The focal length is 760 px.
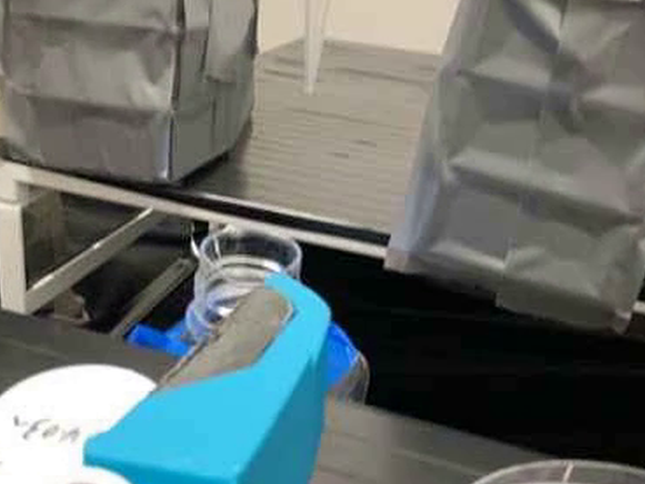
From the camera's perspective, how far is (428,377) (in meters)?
0.53

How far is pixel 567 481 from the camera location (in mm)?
169

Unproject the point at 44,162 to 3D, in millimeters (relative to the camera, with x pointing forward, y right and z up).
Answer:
(366, -133, 38)

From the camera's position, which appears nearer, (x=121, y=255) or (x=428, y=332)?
(x=428, y=332)

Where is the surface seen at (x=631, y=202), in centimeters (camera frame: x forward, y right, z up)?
(27.2, 11.0, 1.4)

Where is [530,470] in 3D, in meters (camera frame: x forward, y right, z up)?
(0.168, 0.045, -0.050)

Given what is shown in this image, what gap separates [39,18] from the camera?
1.114 ft

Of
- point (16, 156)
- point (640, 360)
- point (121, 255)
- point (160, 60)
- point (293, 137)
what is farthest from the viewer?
point (121, 255)

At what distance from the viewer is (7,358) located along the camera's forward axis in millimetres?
223

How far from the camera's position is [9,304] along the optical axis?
419 mm

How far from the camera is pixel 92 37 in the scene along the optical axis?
335mm

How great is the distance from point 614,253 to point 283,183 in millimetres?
165

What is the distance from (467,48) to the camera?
26.9cm

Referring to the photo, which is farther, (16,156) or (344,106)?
(344,106)

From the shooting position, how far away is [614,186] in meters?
0.27

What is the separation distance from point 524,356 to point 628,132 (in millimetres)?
286

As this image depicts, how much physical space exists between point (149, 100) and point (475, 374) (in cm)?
30.4

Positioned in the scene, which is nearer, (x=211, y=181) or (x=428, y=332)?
(x=211, y=181)

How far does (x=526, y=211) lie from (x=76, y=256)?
294 mm

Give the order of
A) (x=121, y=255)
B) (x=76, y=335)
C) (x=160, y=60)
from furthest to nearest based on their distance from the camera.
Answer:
(x=121, y=255) → (x=160, y=60) → (x=76, y=335)

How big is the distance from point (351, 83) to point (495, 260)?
0.35m

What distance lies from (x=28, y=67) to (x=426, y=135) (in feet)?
0.62

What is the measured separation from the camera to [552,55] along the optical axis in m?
0.26
